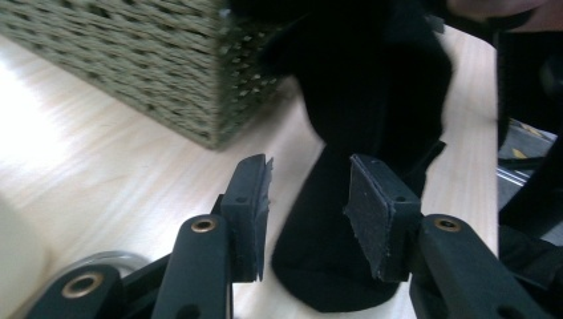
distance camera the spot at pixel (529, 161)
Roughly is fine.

roughly 44 inches

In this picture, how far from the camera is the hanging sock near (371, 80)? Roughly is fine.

roughly 5 inches

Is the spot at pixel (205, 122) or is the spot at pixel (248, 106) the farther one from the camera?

the spot at pixel (248, 106)

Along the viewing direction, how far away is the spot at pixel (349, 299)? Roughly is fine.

roughly 6 inches

